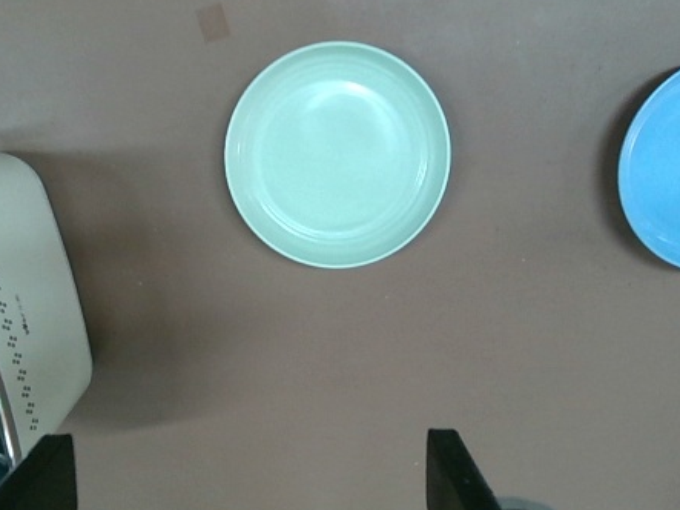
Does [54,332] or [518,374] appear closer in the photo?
[54,332]

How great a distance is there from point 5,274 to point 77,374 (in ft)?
0.450

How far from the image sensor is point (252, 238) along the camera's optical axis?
56.0cm

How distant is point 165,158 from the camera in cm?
53.4

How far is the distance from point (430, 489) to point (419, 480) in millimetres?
523

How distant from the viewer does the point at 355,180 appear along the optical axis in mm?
547

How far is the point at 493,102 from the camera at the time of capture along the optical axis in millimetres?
547

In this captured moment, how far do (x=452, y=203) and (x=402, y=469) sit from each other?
0.281 metres

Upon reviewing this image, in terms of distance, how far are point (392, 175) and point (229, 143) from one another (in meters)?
0.151

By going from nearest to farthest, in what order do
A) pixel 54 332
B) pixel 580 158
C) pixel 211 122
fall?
pixel 54 332 → pixel 211 122 → pixel 580 158

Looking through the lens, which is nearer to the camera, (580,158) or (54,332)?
(54,332)

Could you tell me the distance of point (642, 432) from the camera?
2.116 feet

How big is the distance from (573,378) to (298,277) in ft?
0.972

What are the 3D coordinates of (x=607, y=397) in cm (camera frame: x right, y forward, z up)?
(26.9, 63.1, -14.3)

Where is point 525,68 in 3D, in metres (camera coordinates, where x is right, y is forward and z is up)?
(0.167, 0.542, 0.169)

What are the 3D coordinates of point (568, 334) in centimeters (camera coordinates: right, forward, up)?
(22.5, 61.1, -7.7)

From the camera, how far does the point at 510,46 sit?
0.536 meters

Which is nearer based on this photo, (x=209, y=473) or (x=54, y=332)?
(x=54, y=332)

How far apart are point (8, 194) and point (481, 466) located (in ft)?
1.717

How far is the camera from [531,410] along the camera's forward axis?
629mm

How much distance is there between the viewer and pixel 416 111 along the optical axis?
532 mm

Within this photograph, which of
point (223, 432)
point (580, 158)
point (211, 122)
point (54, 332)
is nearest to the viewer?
point (54, 332)

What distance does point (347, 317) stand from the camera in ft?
1.927
